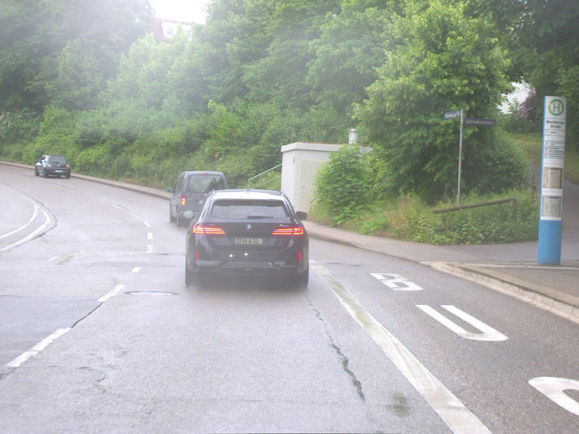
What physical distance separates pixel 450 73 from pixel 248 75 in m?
36.8

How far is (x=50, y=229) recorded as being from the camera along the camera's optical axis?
3797 centimetres

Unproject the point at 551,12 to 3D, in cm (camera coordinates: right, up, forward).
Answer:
(494, 382, 2330)

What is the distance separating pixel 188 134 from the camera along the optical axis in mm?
65538

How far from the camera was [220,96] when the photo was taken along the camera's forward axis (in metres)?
73.9

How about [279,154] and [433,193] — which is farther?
[279,154]

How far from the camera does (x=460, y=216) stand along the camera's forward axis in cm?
3294

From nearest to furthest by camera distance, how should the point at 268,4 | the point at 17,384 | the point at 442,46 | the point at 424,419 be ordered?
1. the point at 424,419
2. the point at 17,384
3. the point at 442,46
4. the point at 268,4

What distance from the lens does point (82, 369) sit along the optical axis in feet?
34.8

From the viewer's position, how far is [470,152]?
32.9m

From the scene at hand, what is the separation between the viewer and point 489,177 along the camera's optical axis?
3729cm

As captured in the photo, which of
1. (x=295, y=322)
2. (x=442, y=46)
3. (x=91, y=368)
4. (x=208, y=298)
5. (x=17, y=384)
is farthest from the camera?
(x=442, y=46)

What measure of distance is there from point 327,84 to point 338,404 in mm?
49797

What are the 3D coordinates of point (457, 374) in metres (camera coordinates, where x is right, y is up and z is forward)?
(1.45, -1.35, 10.68)

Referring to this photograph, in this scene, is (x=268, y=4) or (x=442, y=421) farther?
(x=268, y=4)

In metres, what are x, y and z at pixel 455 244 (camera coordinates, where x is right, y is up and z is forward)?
(4.30, -0.71, 32.23)

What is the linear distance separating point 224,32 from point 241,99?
439 cm

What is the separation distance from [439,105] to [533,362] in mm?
25307

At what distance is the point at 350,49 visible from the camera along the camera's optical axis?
56610 millimetres

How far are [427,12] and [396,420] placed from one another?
38396 mm

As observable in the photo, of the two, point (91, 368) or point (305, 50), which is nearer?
point (91, 368)

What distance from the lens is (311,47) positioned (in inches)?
2547

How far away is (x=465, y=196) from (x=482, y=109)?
10.7 ft
